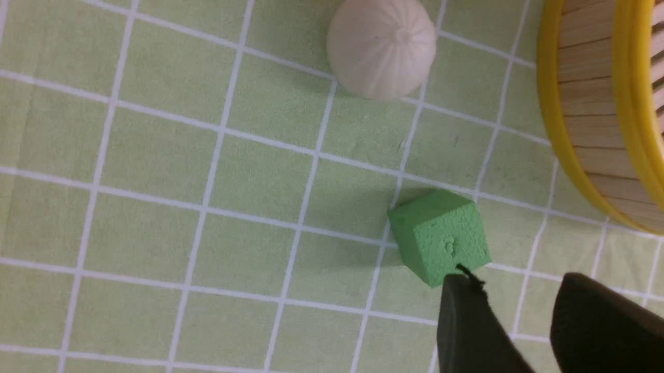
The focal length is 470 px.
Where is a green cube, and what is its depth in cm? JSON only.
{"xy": [437, 221], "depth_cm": 22.2}
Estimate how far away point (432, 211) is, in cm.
23.1
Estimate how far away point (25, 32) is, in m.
0.198
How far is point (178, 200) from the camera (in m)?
0.222
